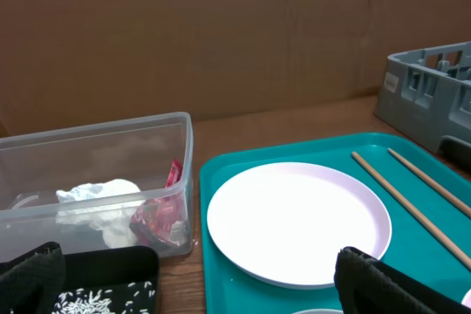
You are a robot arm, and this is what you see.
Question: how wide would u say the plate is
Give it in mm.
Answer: About 181 millimetres.

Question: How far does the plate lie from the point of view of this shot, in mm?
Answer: The plate sits about 319 millimetres away.

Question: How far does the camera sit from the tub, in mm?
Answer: Around 433 millimetres.

